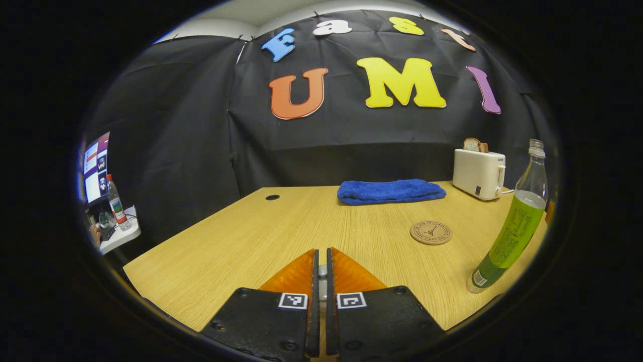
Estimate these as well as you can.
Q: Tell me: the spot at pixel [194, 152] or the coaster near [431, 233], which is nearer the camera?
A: The coaster near [431, 233]
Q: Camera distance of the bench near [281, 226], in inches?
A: 13.5 inches
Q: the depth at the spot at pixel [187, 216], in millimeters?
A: 560 millimeters
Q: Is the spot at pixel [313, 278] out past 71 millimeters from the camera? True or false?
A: True
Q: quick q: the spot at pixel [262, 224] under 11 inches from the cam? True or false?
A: False
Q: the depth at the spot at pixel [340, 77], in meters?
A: 0.524 meters
